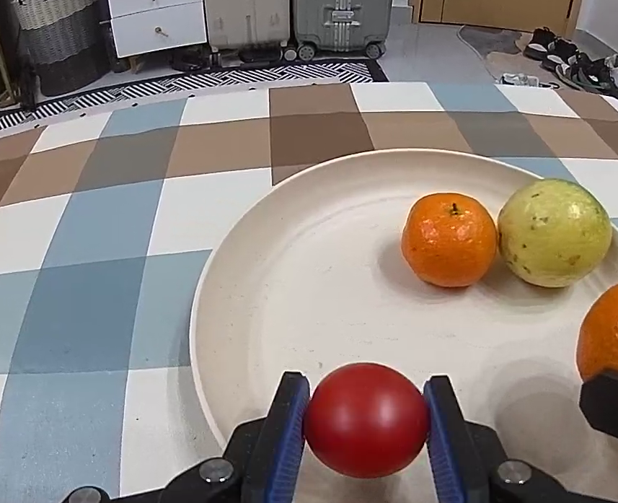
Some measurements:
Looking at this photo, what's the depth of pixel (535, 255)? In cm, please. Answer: Looks like 18.4 centimetres.
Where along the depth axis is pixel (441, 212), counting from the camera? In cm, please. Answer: 19.5 centimetres, roughly.
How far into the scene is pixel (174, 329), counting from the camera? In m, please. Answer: Looks like 0.205 metres.
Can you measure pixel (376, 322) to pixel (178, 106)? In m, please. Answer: Around 0.285 metres, point to point.
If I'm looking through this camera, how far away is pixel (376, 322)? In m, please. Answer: Approximately 0.195 metres.
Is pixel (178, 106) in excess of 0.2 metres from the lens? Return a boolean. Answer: true
